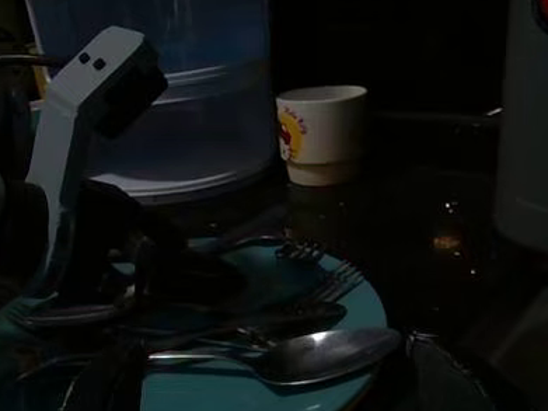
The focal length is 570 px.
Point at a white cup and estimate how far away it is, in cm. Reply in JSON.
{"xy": [323, 119], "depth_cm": 51.1}
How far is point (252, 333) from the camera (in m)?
0.288
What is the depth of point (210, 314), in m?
0.321
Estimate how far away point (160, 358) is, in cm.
28.1
